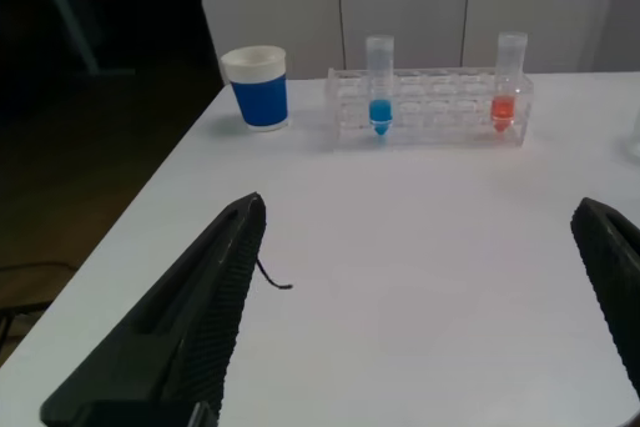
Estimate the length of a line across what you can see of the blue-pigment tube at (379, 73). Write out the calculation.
True size ≈ 11.0 cm
Endpoints: (379, 35), (379, 134)
Size in the image = 134 − 35 = 99 px
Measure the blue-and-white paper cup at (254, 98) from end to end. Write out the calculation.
True size ≈ 10.8 cm
Endpoints: (252, 46), (256, 130)
Size in the image = √((256 − 252)² + (130 − 46)²) = 84 px
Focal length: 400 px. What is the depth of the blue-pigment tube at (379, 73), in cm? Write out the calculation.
Distance from the camera = focal length × true size ÷ size in the image = 400 × 11.0 ÷ 99 = 44.4 cm
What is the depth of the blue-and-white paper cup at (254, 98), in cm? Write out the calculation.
Distance from the camera = focal length × true size ÷ size in the image = 400 × 10.8 ÷ 84 = 51.4 cm
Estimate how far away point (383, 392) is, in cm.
25.7
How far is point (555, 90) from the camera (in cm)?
62.0
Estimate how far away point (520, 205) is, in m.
0.401
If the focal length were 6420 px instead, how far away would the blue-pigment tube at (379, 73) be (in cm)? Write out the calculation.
Distance from the camera = focal length × true size ÷ size in the image = 6420 × 11.0 ÷ 99 = 713.3 cm
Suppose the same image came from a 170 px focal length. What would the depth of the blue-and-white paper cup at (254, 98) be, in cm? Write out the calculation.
Distance from the camera = focal length × true size ÷ size in the image = 170 × 10.8 ÷ 84 = 21.9 cm
